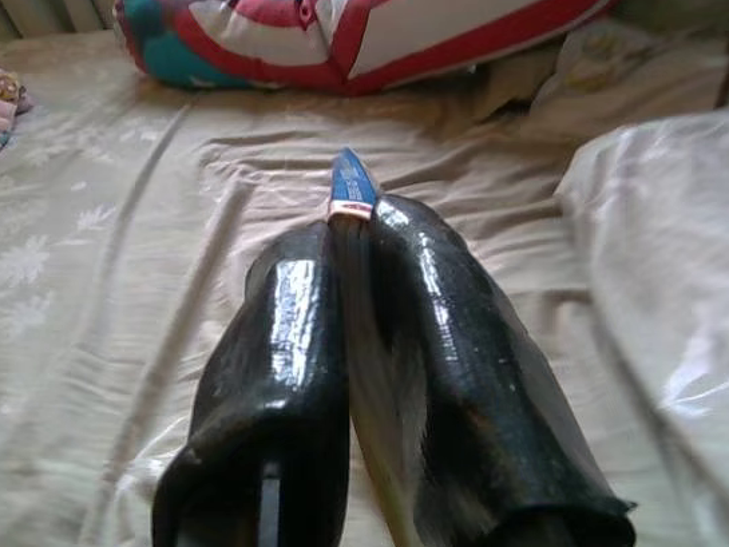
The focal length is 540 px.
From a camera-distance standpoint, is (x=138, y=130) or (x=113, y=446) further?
(x=138, y=130)

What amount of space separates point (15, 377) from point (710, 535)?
20.55 inches

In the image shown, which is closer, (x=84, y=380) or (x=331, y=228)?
(x=331, y=228)

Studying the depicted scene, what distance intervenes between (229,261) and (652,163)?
1.311ft

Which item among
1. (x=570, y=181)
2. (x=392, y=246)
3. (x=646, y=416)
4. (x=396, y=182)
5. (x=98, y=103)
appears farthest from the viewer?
(x=98, y=103)

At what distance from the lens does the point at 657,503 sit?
0.31 metres

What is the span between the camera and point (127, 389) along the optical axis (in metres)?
0.44

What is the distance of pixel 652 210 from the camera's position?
405 millimetres

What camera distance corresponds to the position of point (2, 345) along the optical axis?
1.640 feet

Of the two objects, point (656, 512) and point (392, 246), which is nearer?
point (392, 246)

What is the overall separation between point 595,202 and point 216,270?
0.36 metres

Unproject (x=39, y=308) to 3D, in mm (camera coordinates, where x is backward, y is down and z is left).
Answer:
(-535, 35, 333)

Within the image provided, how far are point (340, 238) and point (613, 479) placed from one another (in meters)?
0.31

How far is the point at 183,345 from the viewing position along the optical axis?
0.47 metres

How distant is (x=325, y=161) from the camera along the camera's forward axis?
676 millimetres

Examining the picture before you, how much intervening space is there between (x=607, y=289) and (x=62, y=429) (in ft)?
1.42

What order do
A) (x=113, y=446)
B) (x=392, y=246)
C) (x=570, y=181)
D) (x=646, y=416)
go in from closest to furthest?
(x=392, y=246) < (x=646, y=416) < (x=113, y=446) < (x=570, y=181)

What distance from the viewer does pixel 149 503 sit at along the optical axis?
1.148 feet

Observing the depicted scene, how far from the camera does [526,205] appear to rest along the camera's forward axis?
557mm

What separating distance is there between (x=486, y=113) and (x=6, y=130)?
2.559 feet

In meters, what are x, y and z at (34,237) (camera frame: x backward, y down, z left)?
(-0.639, -0.045, 0.405)

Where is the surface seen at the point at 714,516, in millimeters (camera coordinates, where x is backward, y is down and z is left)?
(-280, 124, -178)

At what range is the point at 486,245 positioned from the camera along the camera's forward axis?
0.52 m
